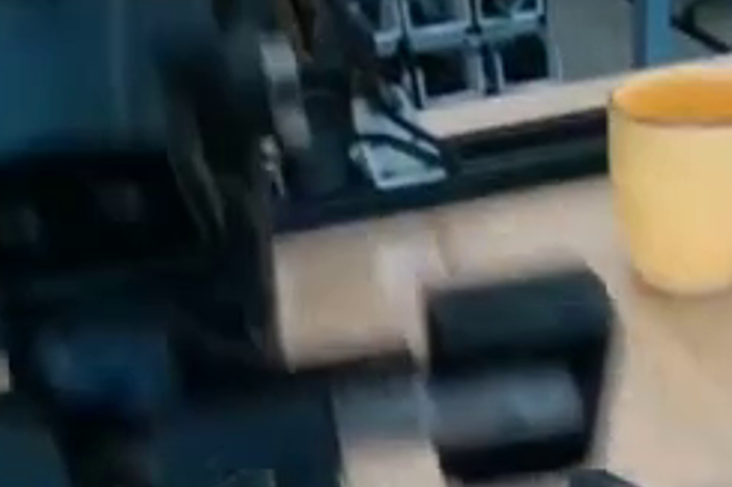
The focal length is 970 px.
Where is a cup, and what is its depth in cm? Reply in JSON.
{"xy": [694, 115], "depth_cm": 51.0}
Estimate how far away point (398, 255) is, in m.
0.61
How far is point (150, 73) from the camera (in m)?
0.15
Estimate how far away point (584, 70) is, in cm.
289.4
